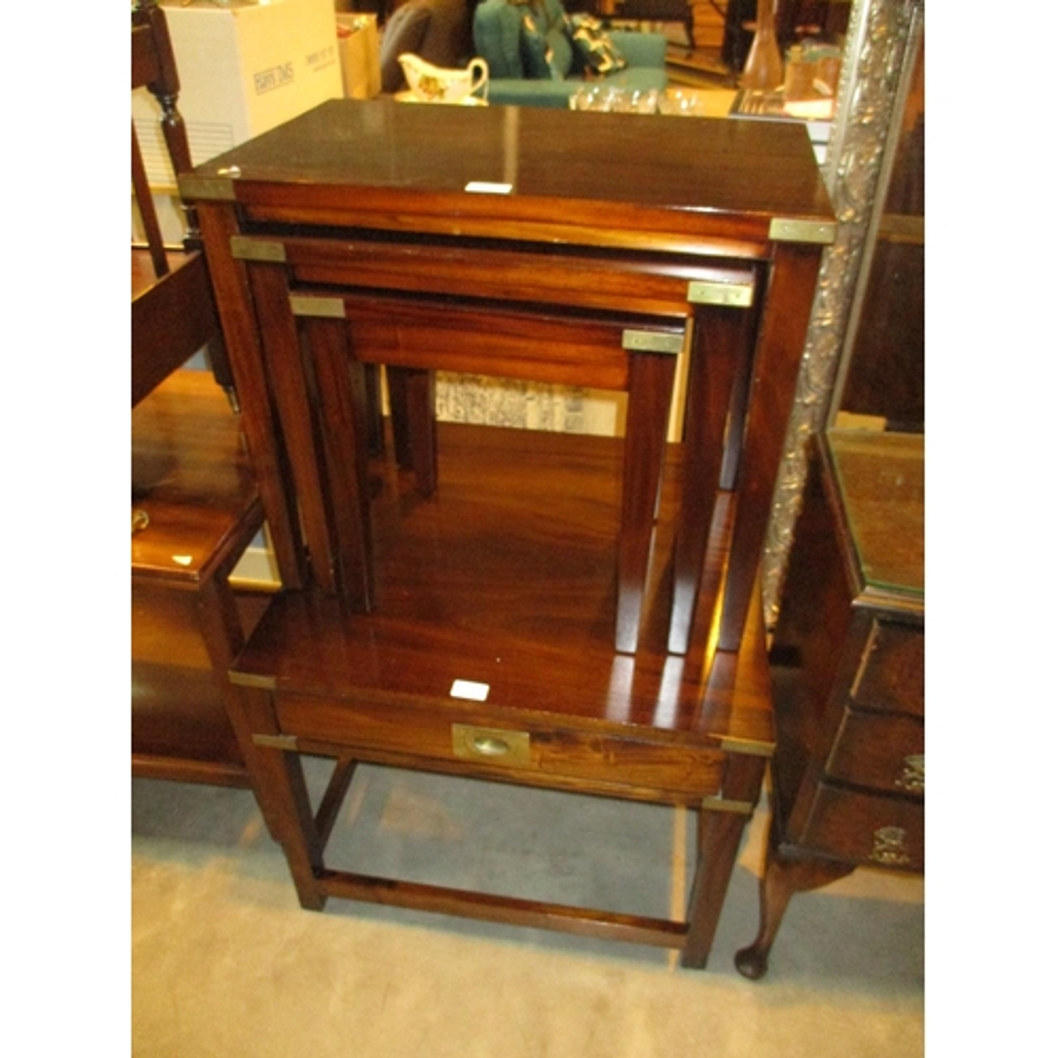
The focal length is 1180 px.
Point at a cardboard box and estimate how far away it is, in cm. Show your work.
Position in the image: (360, 56)
Opposite edges: (356, 15), (365, 98)
Size in pixels = √((365 − 356)² + (98 − 15)²) = 83 px
Physical size ≈ 15.6 cm
Distance from the camera = focal length × physical size / size in pixels = 1180 × 15.6 / 83 = 221.8 cm
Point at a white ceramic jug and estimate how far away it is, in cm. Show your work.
Position in the image: (445, 81)
Opposite edges: (405, 75), (487, 87)
Size in pixels = √((487 − 405)² + (87 − 75)²) = 83 px
Physical size ≈ 18.4 cm
Distance from the camera = focal length × physical size / size in pixels = 1180 × 18.4 / 83 = 261.6 cm
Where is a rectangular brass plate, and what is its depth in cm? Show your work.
Position in the image: (489, 743)
Opposite edges: (453, 739), (527, 750)
Size in pixels = √((527 − 453)² + (750 − 739)²) = 75 px
Physical size ≈ 8.2 cm
Distance from the camera = focal length × physical size / size in pixels = 1180 × 8.2 / 75 = 129.0 cm
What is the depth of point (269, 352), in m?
1.190
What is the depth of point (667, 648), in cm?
131.6
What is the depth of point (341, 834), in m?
1.697
